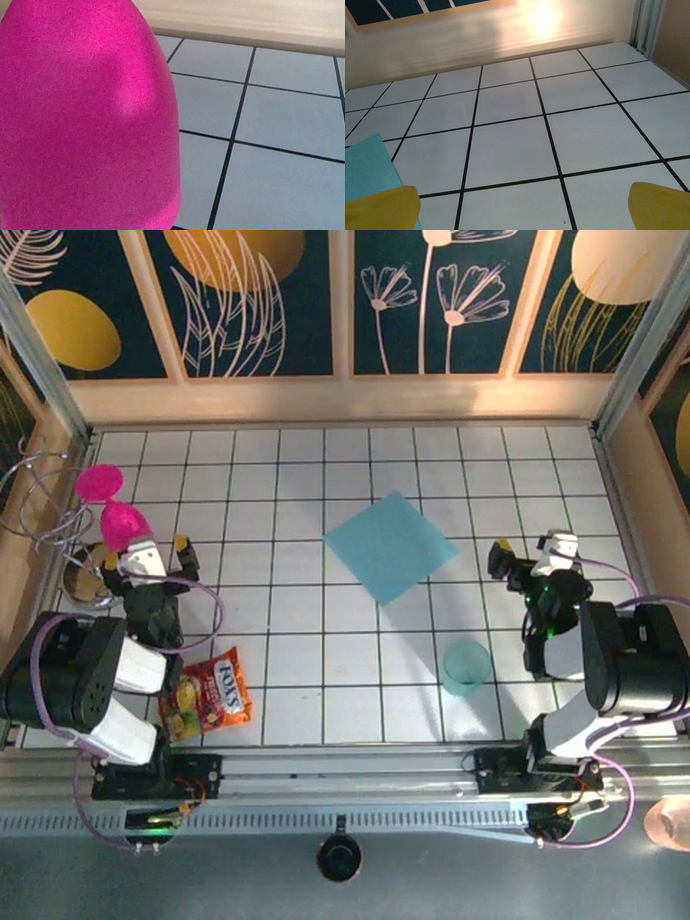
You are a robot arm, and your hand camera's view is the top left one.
Operator: Measure the gap from the fingertips to the pink goblet near (78, 121). Give it in centimeters. Format: JSON
Robot: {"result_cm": 3.8}
